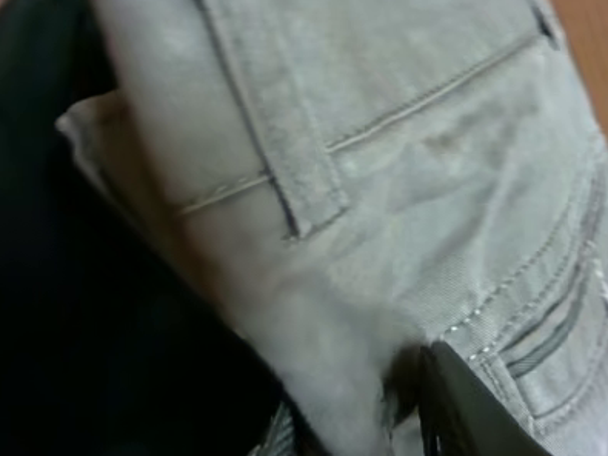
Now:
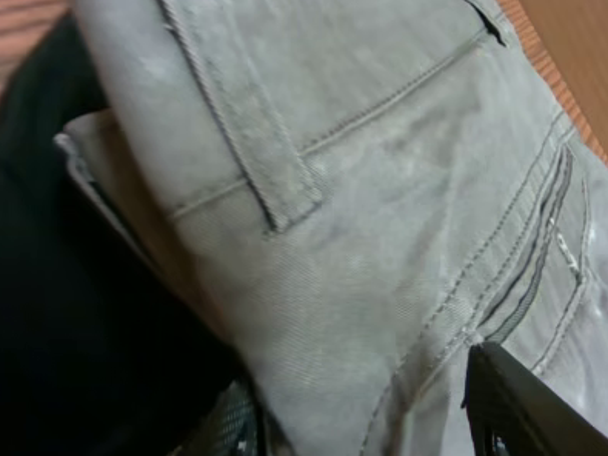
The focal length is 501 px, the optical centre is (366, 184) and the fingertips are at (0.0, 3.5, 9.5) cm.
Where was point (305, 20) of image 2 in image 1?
out of view
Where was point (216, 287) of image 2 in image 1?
[230, 294]
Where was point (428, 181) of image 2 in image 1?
[473, 183]
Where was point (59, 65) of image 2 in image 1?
out of view
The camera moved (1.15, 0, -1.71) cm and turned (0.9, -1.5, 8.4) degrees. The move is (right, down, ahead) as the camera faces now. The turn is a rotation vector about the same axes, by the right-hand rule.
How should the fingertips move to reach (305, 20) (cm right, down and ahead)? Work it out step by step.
Same point in image 1: out of view, so can't triangulate
Depth ≈ 13.6 cm
Right of the camera = (x - centre x) * depth / focal length = (305 - 366) * 13.6 / 501 = -1.7 cm
Down from the camera = (y - centre y) * depth / focal length = (20 - 184) * 13.6 / 501 = -4.5 cm
From the fingertips = (right, down, depth) - fingertips = (-1.7, -4.5, 13.6) - (0.0, 3.5, 9.5) = (-1.7, -8.0, 4.1) cm
Would the fingertips close on that exact spot? no
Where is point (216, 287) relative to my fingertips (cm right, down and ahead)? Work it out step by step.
Same point in image 1: (230, 294)
Lens distortion: small
Corrected for the turn = (230, 294) rotated by (-0.9, 1.5, -8.4) degrees = (261, 319)
Parallax in x = 261 - 216 = 45 px
Pixels from centre = 261 - 366 = -105 px
Depth = (focal length * move right - pixels from centre * move ahead) / parallax = (501 * 1.15 - (-105) * (-1.71)) / 45 = (576.15 - 179.55) / 45 = 396.6 / 45 = 8.8 cm
Right of the camera = (x - centre x) * depth / focal length = (216 - 366) * 8.8 / 501 = -2.6 cm
Down from the camera = (y - centre y) * depth / focal length = (287 - 184) * 8.8 / 501 = 1.8 cm
From the fingertips = (right, down, depth) - fingertips = (-2.6, 1.8, 8.8) - (0.0, 3.5, 9.5) = (-2.6, -1.7, -0.7) cm
Would the fingertips close on that exact spot? maybe
